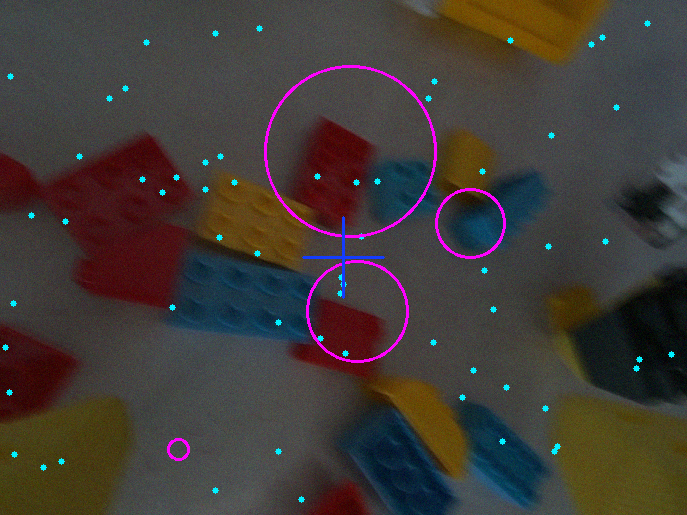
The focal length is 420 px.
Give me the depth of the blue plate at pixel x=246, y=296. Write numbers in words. eighteen centimetres
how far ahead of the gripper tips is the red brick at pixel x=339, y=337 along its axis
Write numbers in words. ten centimetres
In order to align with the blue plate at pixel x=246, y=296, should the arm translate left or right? left
